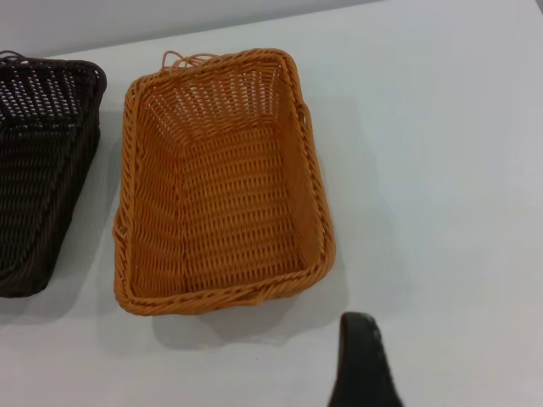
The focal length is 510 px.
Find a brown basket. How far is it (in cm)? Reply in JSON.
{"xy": [221, 187], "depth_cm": 56.9}
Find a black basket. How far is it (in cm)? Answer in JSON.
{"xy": [42, 162], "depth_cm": 63.3}
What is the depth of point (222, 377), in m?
0.469
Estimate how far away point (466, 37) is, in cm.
63.8
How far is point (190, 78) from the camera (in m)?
0.557
